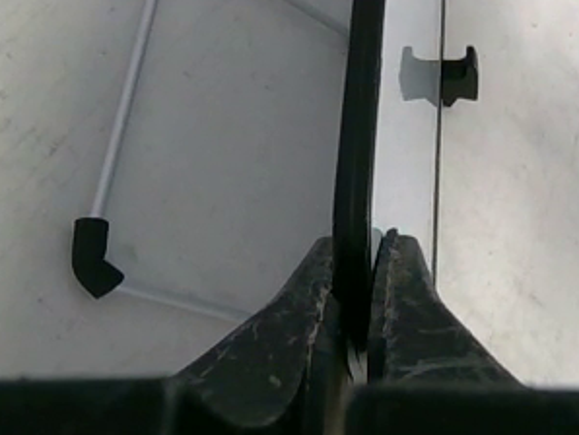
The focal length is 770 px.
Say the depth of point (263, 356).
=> The depth is 89 millimetres.
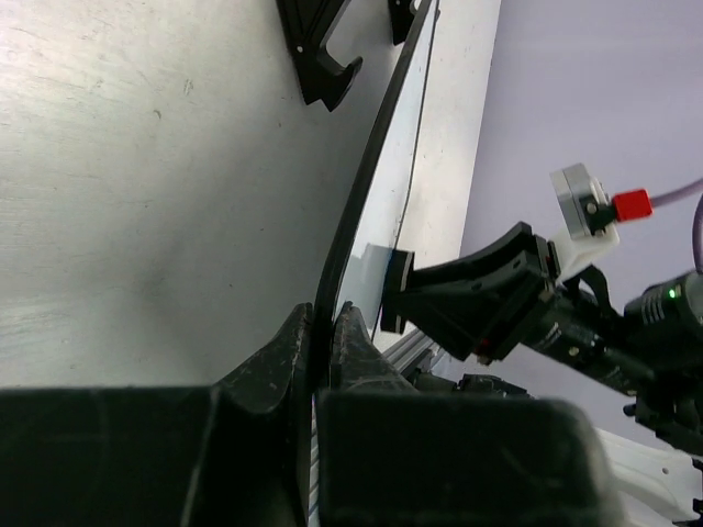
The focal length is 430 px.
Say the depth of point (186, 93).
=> The depth is 177 millimetres.
